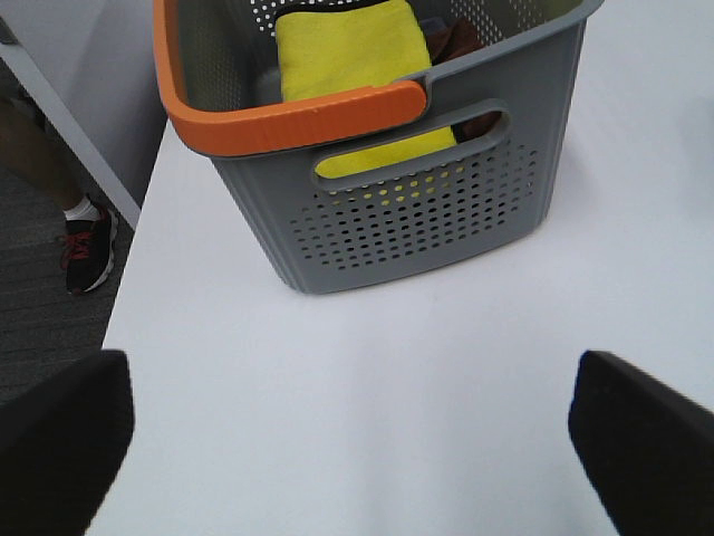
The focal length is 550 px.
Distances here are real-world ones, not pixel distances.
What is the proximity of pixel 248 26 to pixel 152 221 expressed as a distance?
0.738 feet

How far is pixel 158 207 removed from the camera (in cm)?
54.0

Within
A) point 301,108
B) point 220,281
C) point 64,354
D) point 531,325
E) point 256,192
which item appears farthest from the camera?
point 64,354

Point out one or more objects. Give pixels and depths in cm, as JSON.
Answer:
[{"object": "yellow cloth", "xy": [351, 50], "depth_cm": 49.9}]

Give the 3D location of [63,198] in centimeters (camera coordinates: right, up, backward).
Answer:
(-78.1, 12.1, -148.6)

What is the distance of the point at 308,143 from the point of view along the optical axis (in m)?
0.285

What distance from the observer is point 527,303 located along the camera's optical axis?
15.37 inches

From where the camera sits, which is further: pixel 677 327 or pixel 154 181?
pixel 154 181

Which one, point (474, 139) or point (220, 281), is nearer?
point (474, 139)

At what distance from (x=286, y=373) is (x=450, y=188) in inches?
7.00

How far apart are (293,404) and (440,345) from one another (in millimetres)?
110

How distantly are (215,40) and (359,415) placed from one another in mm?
329

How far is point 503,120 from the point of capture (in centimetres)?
31.7

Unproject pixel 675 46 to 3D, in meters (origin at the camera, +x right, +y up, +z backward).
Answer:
(0.297, 0.183, -0.515)

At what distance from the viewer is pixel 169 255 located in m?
0.498

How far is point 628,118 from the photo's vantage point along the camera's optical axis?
0.472m

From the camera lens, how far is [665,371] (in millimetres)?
342

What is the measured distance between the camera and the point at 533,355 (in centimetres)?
36.7
